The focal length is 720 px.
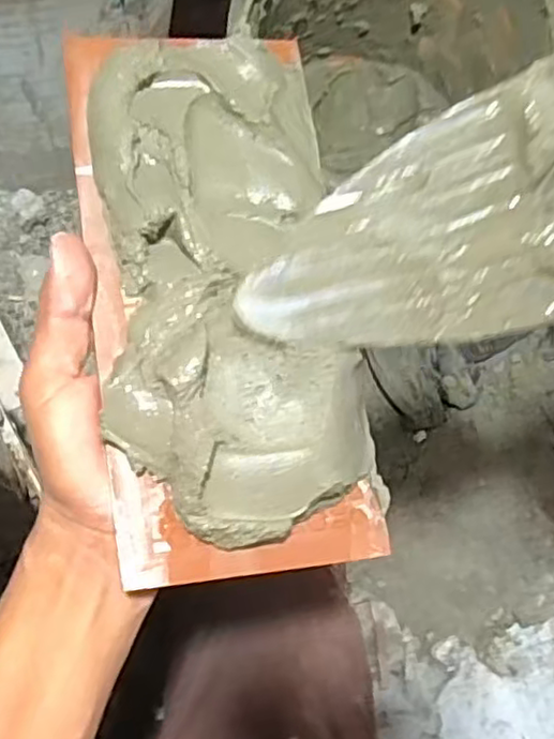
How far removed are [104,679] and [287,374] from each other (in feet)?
0.49

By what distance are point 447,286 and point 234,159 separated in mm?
113

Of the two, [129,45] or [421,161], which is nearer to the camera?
[421,161]

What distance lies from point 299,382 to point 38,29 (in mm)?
376

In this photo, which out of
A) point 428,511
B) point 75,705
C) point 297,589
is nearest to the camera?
point 75,705

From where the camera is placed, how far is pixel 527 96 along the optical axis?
278 mm

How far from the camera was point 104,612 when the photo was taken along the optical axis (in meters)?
0.28

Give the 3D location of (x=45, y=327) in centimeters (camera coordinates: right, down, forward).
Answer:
(-9.6, -1.7, 29.1)

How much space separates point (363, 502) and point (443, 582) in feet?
1.58

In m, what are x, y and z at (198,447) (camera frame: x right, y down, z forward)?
(-0.030, 0.030, 0.269)

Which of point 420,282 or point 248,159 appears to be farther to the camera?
point 248,159

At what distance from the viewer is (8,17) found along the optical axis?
1.651 feet

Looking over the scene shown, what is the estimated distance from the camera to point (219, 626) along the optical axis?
0.56 metres

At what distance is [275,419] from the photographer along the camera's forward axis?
0.957 feet

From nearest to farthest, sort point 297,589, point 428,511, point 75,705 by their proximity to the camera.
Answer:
point 75,705 → point 297,589 → point 428,511

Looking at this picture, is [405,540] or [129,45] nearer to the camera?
[129,45]

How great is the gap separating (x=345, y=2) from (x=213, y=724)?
0.68 metres

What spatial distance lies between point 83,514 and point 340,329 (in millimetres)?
129

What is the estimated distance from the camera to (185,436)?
0.28 m

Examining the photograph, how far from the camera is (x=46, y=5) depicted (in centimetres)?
49.9

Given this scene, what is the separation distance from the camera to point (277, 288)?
0.29m

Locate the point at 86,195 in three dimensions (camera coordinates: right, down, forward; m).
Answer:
(-0.085, -0.075, 0.318)

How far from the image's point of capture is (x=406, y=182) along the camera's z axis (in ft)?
0.94
